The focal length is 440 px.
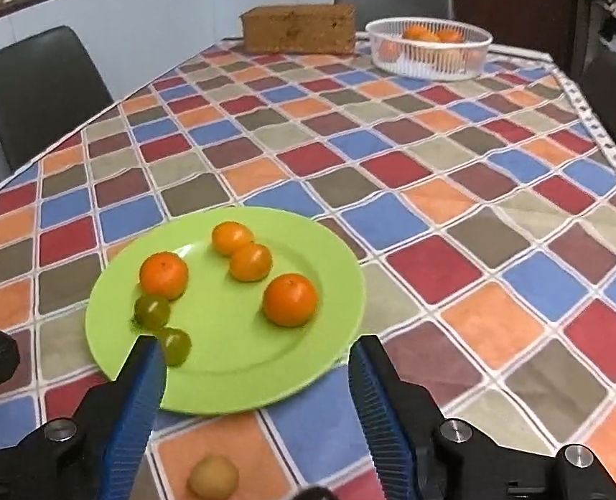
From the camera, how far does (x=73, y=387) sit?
284 mm

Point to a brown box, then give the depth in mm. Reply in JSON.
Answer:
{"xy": [299, 27], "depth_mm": 882}

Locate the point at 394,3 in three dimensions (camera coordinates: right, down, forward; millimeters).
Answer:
(268, -703, 1125)

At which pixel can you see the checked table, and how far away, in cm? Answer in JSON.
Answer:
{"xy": [501, 234], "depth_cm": 40.6}

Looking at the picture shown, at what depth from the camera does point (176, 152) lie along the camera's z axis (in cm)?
56.5

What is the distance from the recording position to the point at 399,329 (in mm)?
323

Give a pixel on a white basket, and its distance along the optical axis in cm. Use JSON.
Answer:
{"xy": [428, 46], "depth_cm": 68.8}

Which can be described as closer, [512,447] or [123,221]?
[512,447]

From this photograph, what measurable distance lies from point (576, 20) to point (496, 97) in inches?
65.06

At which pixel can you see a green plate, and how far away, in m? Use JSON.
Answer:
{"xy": [322, 350], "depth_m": 0.290}

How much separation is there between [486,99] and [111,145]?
0.612 metres

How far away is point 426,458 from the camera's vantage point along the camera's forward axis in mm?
80

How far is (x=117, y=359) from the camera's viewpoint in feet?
0.934

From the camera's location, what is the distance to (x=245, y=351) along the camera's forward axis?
1.008 ft

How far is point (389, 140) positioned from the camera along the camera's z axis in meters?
0.563

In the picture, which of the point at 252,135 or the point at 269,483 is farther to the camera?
the point at 252,135

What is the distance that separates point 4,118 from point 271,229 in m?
0.911

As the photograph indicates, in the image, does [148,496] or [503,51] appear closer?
[148,496]

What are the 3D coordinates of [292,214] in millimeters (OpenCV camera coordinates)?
(-14, -33, 408)

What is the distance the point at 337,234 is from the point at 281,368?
0.165 metres

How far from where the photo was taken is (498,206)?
1.441 ft
